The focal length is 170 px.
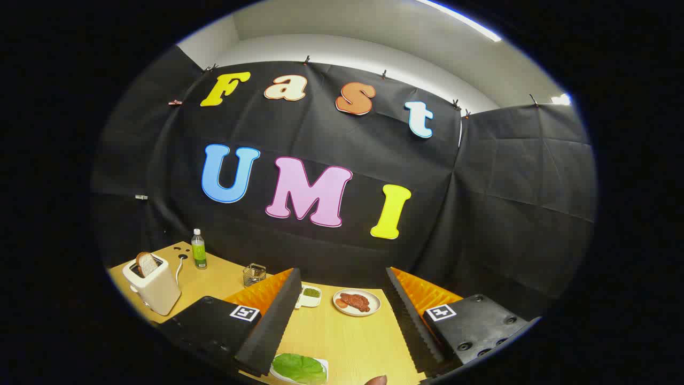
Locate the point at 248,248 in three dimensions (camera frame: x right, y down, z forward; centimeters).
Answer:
(-47.4, 27.5, 72.4)

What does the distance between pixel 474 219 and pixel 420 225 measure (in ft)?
0.981

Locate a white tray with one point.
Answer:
(320, 364)

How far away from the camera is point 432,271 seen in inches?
31.54

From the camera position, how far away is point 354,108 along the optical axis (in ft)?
2.478

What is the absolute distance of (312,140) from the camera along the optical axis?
29.04 inches

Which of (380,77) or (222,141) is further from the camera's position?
(380,77)

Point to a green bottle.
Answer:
[199, 249]

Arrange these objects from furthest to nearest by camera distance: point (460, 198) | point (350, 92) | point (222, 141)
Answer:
1. point (460, 198)
2. point (350, 92)
3. point (222, 141)

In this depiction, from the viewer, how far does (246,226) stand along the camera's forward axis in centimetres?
71.8

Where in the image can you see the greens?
(299,367)

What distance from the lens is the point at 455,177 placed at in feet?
2.931

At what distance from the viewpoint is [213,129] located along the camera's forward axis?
0.656m

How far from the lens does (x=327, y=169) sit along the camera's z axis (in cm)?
75.4

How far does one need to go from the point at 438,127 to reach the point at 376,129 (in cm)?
40.8

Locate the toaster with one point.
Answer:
(152,289)

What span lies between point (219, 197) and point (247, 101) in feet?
1.945

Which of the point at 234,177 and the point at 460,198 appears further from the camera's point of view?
the point at 460,198

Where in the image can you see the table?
(347, 342)

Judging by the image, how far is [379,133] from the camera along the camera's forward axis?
0.785m

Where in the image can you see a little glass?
(254, 274)

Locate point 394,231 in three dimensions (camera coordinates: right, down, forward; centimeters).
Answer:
(23.4, 18.2, 82.7)

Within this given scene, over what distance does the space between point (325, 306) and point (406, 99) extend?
1.218 meters
